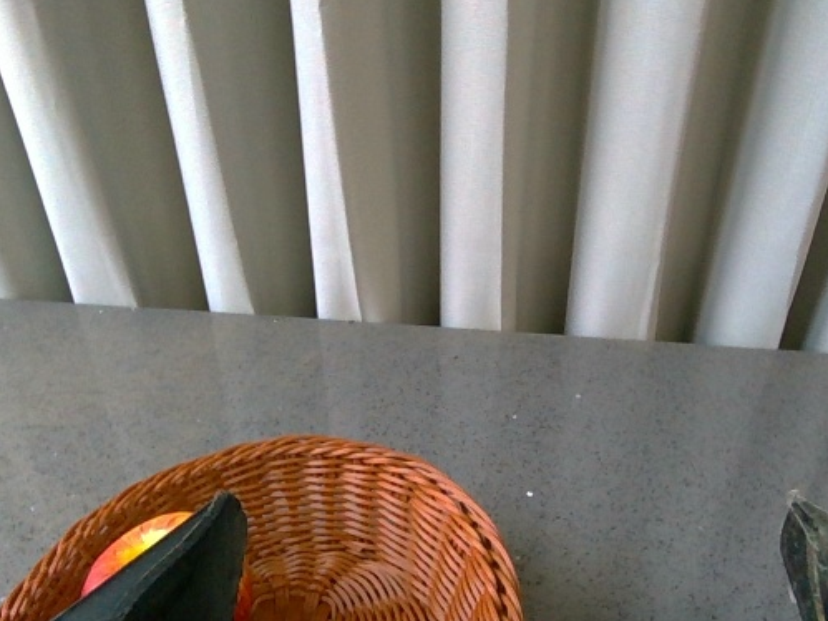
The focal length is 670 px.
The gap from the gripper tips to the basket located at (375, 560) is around 30.9 cm.
